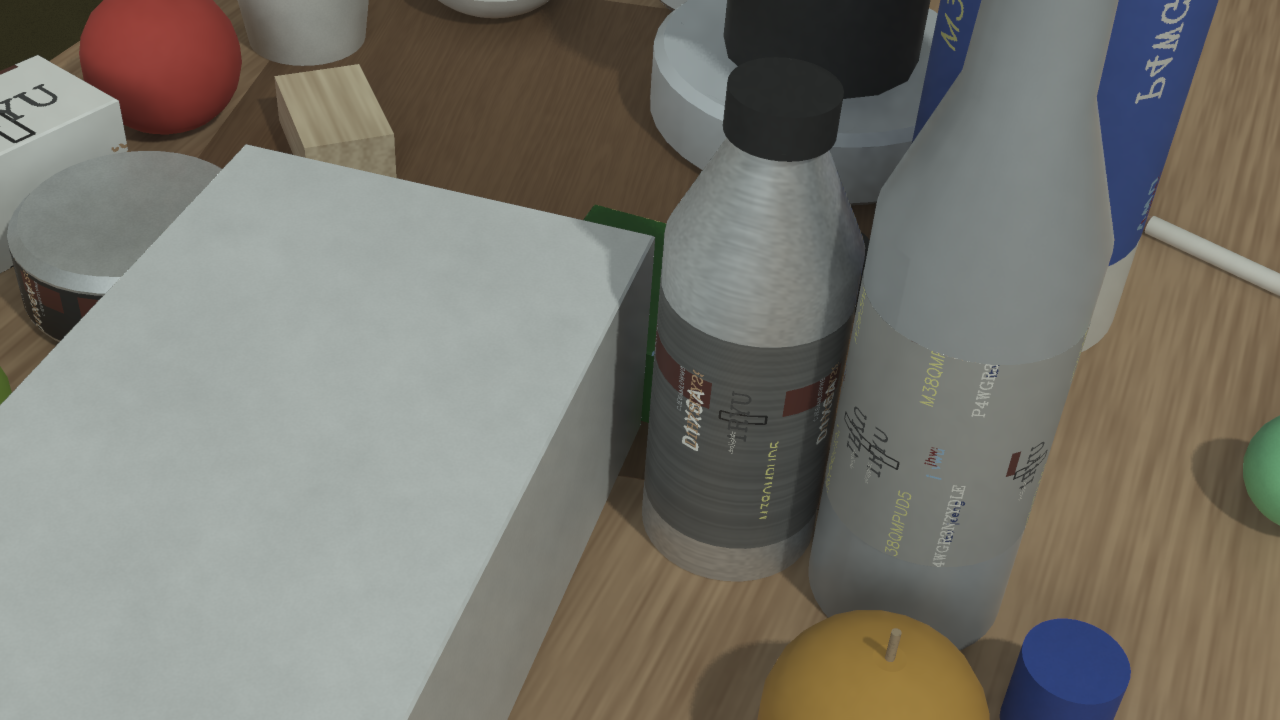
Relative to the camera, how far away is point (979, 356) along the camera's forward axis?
385 mm

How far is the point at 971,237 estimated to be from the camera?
1.212 feet

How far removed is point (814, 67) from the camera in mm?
406

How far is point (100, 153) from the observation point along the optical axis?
58.6 cm

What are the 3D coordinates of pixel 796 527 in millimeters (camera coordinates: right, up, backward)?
(48, -51, -474)

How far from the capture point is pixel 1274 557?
0.501m

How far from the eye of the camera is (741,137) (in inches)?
15.58

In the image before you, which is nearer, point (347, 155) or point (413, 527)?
point (413, 527)

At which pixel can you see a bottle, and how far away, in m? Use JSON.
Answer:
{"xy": [753, 331], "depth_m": 0.415}

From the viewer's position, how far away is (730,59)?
655 millimetres

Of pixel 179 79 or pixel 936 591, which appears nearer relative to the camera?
pixel 936 591

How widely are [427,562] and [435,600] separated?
1.2cm

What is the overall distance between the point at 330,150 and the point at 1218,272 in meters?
0.357

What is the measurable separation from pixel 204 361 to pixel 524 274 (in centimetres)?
9.6

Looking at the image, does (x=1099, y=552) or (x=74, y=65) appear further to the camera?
(x=74, y=65)

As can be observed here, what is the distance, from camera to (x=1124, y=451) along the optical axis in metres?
0.536

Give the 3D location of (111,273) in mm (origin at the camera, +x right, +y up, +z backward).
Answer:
(-178, 29, -522)

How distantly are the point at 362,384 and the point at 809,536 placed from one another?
0.155 m
